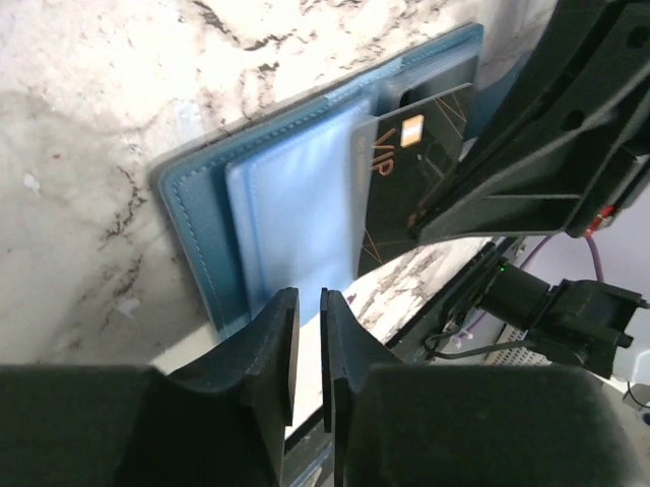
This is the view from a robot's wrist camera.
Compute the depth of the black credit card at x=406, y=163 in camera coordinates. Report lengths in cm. 15.8 cm
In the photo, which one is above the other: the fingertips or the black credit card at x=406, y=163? the black credit card at x=406, y=163
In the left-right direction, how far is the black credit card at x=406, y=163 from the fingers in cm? right 3.8 cm
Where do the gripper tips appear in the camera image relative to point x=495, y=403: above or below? above
